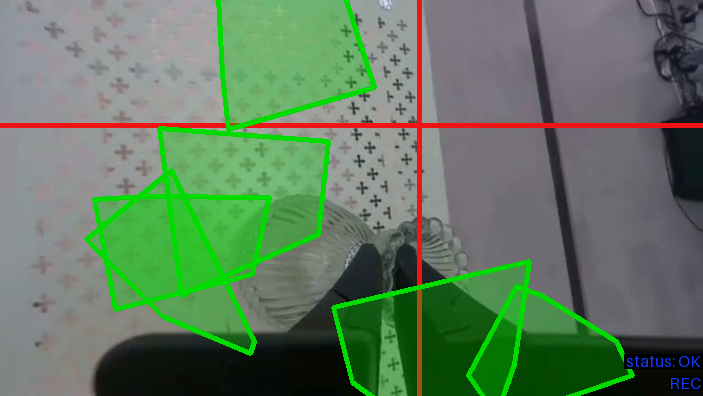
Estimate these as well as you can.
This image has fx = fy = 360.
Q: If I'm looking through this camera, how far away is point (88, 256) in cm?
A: 28.3
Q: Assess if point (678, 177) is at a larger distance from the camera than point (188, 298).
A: Yes
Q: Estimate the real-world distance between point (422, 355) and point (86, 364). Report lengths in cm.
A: 31.6
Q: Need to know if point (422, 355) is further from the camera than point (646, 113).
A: No
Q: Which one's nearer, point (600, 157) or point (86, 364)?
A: point (86, 364)
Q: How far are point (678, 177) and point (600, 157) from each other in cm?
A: 56.9
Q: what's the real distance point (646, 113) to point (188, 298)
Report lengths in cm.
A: 241.7
